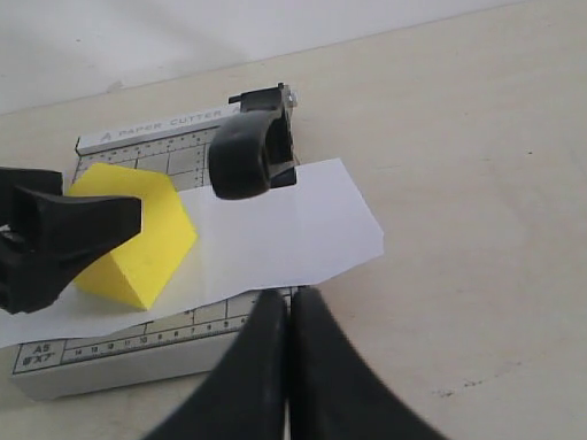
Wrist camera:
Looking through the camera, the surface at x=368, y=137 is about 0.482 m away.
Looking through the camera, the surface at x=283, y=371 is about 0.093 m away.
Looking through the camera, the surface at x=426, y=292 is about 0.369 m away.
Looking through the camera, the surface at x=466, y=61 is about 0.524 m away.
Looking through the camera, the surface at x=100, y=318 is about 0.361 m away.
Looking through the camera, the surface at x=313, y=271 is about 0.350 m away.
